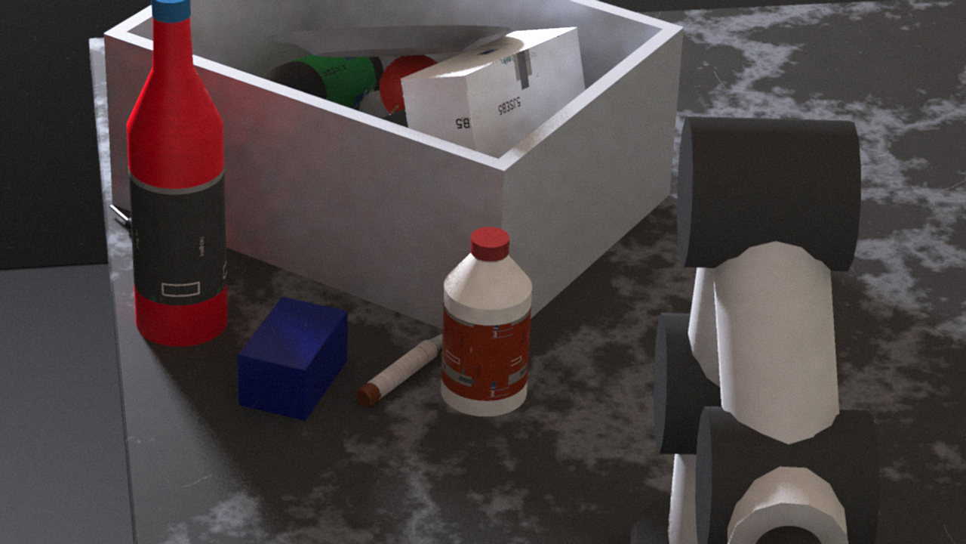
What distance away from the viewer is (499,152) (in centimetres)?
216.1

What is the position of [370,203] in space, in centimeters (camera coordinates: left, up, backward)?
(9.3, 5.6, -214.6)

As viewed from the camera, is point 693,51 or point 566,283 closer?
point 566,283

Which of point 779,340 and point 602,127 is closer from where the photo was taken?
point 779,340

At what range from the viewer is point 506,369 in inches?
80.50

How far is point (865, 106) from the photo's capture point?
251.2cm

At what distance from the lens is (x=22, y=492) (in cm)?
332.6

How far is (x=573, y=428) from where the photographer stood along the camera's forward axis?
205.5 centimetres

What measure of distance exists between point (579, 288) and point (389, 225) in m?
0.19

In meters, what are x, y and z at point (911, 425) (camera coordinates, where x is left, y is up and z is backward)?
(-0.341, -0.122, -2.074)

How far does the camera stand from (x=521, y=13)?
2341 millimetres

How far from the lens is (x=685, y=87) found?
253.3 centimetres

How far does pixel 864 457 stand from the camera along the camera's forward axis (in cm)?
164.1

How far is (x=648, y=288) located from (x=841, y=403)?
21.8 cm

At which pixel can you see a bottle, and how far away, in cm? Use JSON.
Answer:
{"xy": [176, 193], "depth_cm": 205.3}

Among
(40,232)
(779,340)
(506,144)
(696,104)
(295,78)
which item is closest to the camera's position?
(779,340)

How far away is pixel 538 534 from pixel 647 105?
472 mm

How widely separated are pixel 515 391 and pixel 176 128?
33.6cm
